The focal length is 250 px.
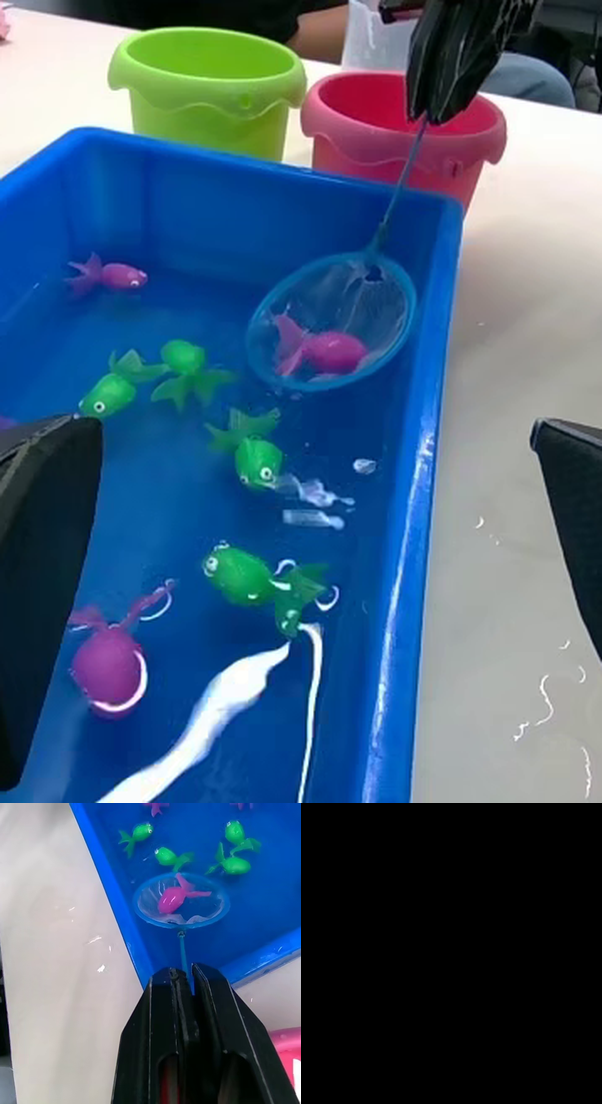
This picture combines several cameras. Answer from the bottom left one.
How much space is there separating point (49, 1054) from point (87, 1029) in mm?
45

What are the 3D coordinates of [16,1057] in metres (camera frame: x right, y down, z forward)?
(-0.128, 0.100, 0.244)

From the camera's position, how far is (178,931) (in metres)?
0.18

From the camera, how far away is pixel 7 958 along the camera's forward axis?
0.956 ft

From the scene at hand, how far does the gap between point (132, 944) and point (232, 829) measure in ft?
0.50

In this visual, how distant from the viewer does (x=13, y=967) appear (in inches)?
11.20

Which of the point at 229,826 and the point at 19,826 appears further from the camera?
the point at 19,826

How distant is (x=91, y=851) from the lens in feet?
0.62

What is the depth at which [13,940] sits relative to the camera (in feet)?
0.98

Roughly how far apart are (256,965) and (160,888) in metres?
0.10

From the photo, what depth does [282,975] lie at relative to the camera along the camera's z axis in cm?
18.3

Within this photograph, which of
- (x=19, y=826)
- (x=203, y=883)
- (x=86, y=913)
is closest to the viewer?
(x=203, y=883)

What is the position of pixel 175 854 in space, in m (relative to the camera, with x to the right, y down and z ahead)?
(0.023, -0.093, 0.227)

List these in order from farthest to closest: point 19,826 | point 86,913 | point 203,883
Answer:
point 19,826
point 86,913
point 203,883

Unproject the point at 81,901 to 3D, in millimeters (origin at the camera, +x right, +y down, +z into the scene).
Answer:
(-74, -57, 274)

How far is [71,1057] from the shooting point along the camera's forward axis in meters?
0.22

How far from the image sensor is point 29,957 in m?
0.28

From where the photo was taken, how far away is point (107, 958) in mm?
242

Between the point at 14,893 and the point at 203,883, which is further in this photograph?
the point at 14,893

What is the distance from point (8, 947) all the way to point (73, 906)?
9.3 cm

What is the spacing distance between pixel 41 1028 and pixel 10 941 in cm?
11.7

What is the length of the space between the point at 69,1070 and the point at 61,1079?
1.1cm
